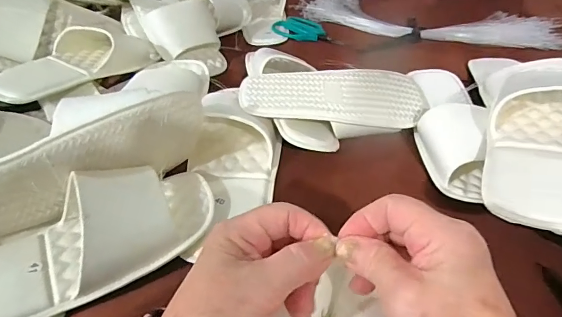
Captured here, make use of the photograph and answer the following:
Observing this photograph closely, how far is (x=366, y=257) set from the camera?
0.785 ft

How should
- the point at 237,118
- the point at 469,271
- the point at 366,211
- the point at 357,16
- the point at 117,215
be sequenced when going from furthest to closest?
the point at 357,16 → the point at 237,118 → the point at 117,215 → the point at 366,211 → the point at 469,271

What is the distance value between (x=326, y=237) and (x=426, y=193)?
211mm

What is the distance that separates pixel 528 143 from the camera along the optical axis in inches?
15.50

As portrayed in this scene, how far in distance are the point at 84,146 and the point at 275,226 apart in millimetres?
214

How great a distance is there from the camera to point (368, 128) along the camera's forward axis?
1.566ft

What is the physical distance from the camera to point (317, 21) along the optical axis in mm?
745

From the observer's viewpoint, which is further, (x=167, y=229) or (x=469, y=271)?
(x=167, y=229)

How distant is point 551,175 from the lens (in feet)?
1.16

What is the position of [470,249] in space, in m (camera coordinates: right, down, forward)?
(0.095, 0.045, 0.210)

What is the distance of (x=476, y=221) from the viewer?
15.57 inches

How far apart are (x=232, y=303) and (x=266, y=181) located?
235mm

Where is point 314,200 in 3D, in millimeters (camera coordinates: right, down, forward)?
(35, 44, 438)

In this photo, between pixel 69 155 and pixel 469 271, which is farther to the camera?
pixel 69 155

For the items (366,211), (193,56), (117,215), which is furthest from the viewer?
(193,56)

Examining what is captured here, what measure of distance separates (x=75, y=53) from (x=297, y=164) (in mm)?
364

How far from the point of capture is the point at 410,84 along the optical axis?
0.52 m

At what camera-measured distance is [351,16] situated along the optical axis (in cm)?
76.5

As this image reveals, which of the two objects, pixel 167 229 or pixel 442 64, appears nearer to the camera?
pixel 167 229

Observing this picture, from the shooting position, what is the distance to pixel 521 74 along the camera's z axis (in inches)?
18.42

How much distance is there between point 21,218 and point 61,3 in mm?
343

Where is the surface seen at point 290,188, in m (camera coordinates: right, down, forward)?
(0.010, 0.032, 0.446)

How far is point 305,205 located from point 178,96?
0.17 meters
